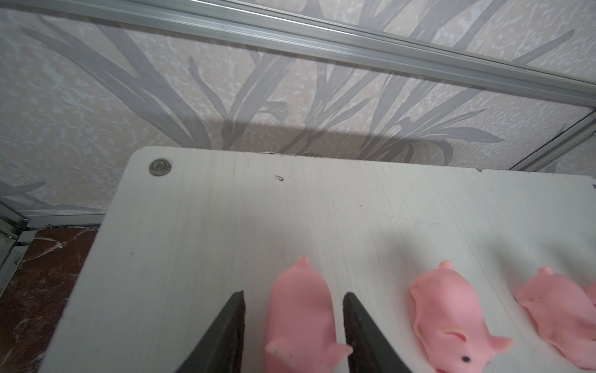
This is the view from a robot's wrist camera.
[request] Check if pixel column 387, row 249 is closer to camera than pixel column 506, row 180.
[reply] yep
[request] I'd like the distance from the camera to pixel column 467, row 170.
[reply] 21.1 cm
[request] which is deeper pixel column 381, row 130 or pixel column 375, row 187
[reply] pixel column 381, row 130
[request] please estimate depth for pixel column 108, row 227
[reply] 11.0 cm
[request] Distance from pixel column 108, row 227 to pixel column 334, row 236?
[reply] 12.7 cm
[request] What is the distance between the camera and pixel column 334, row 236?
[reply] 13.7 cm
